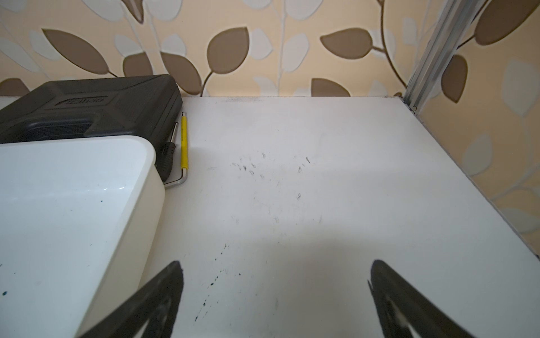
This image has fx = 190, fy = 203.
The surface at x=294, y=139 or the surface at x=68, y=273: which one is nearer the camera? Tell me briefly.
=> The surface at x=68, y=273, by the look of it.
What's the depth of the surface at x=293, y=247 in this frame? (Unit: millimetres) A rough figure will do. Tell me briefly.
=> About 205 mm.
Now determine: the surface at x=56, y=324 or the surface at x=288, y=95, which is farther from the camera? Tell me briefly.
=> That's the surface at x=288, y=95.
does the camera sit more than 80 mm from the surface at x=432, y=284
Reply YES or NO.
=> YES.
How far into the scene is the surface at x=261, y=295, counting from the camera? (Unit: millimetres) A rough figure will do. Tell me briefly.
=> Looks like 174 mm.
